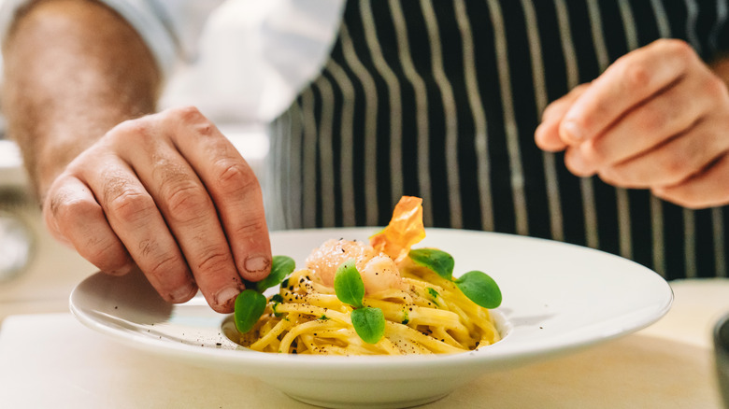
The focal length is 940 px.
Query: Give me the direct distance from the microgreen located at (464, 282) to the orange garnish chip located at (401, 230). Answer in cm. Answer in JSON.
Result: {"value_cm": 3.8}
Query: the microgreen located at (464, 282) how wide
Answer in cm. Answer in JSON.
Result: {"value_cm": 2.0}
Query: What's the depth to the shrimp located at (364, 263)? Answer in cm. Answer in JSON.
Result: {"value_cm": 41.0}
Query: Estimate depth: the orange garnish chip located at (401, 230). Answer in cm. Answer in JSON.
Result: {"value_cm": 42.7}
